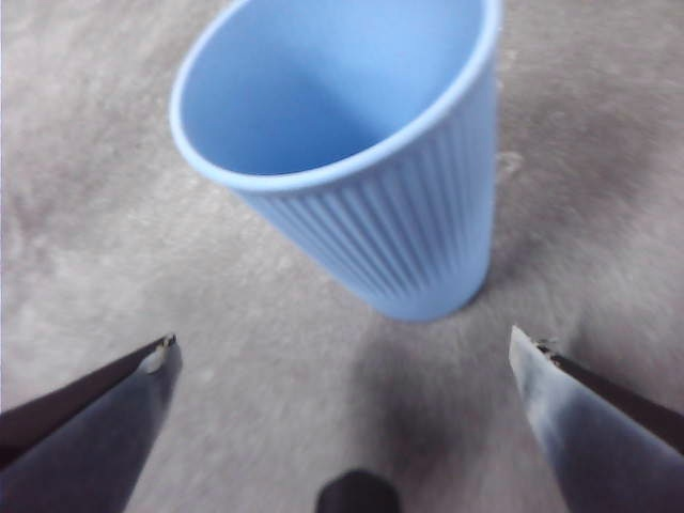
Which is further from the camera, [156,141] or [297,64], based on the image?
[156,141]

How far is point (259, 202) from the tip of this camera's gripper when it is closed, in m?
0.05

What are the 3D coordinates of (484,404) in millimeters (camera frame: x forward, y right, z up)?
(164, 45, -51)

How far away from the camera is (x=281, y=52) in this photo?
14.6cm

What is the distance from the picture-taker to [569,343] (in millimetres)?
165

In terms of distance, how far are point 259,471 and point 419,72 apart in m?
0.15

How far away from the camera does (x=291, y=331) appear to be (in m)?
0.20

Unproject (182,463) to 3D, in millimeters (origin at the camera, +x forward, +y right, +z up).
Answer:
(190, -66, -82)

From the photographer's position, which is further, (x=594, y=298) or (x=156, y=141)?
(x=156, y=141)

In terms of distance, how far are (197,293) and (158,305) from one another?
2.1 cm

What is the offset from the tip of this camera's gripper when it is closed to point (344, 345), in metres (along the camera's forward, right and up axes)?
(0.059, -0.002, -0.010)

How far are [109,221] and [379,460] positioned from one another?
20.8cm

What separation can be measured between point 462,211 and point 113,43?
380mm

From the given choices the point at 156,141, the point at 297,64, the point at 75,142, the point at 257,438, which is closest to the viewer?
the point at 297,64

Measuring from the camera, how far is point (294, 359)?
196mm

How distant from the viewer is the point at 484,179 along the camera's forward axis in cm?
12.7

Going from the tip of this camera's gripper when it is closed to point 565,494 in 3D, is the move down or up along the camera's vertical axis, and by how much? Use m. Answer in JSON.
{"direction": "down", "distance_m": 0.028}

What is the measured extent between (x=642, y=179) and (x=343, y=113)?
117 millimetres

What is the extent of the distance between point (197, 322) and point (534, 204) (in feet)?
0.51

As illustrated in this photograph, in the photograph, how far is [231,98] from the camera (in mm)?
138

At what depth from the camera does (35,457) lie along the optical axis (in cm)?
7.7

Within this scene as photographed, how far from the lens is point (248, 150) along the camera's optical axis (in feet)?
0.47

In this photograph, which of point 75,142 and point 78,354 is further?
point 75,142

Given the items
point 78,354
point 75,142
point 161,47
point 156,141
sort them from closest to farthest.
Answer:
point 78,354, point 156,141, point 75,142, point 161,47

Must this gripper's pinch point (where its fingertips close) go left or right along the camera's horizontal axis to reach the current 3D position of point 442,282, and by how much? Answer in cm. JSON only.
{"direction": "right", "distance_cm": 3.0}

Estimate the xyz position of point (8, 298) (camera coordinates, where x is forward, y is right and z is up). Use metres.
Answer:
(0.276, -0.195, -0.025)

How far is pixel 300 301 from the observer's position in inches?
8.25
